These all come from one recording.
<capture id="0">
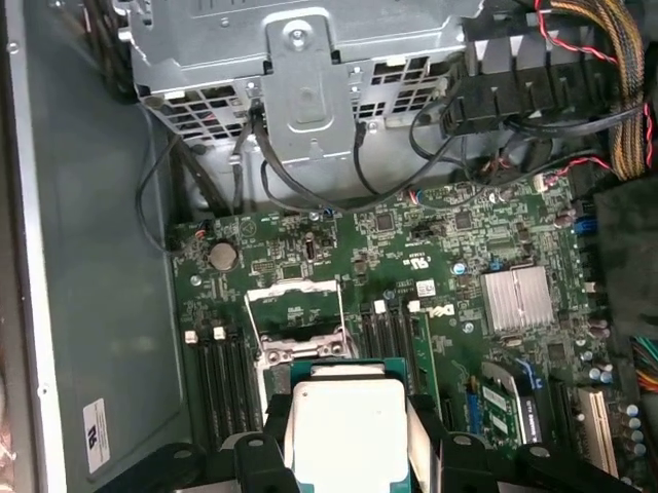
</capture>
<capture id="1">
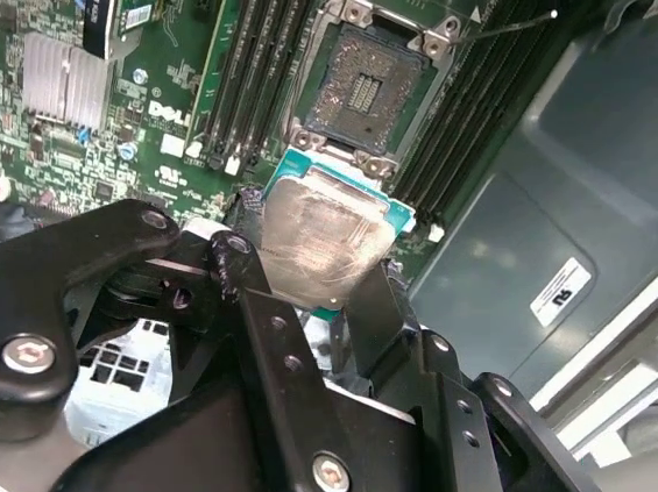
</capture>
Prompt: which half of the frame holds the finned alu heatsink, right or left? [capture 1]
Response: left

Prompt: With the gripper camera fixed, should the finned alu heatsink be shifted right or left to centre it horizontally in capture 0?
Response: left

